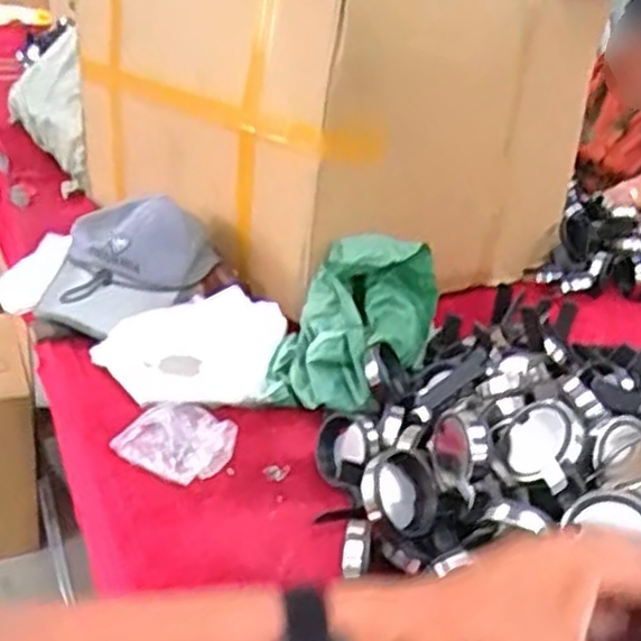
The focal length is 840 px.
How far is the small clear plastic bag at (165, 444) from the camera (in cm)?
80.8
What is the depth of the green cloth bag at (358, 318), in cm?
95.1
